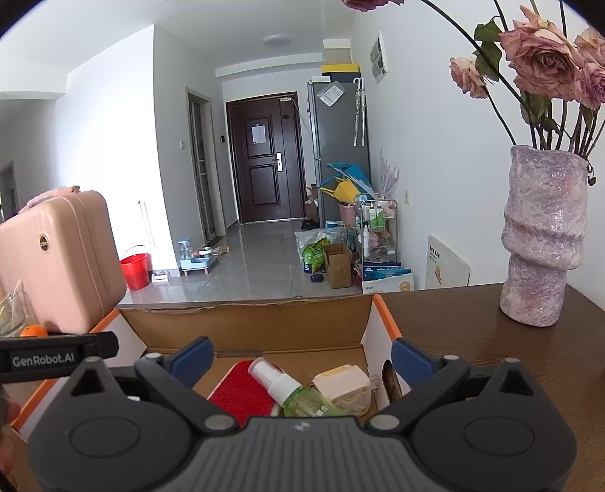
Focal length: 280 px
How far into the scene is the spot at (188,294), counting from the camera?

around 233.7 cm

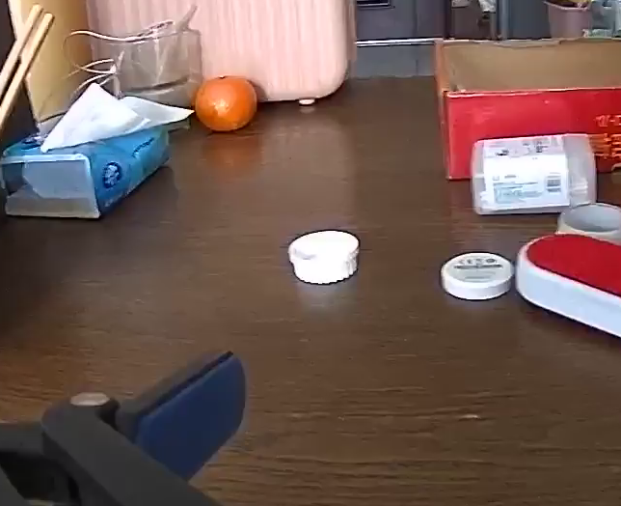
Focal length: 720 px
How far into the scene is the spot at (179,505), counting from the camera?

around 7.5 cm

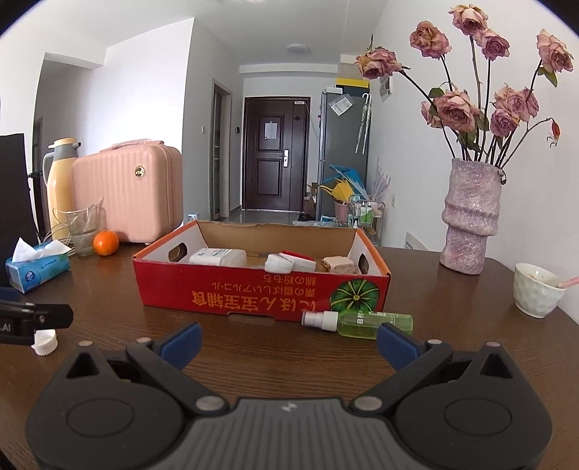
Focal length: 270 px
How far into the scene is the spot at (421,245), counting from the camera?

around 125.0 cm

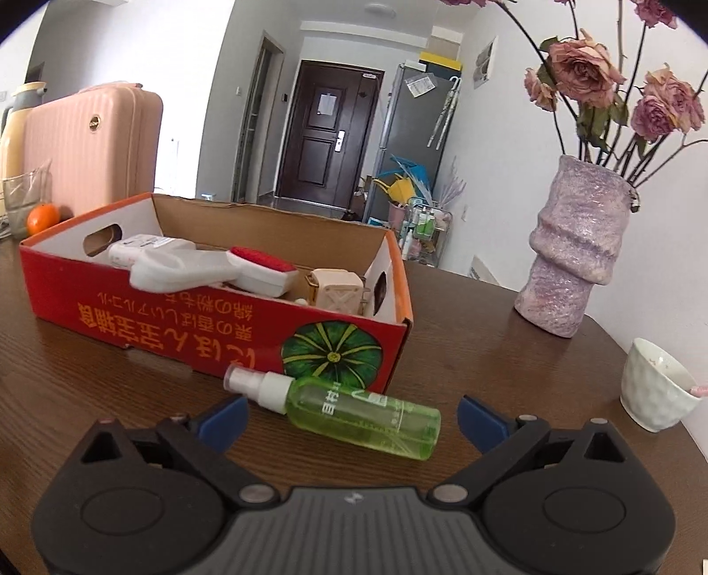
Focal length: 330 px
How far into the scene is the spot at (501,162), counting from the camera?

around 122.5 cm

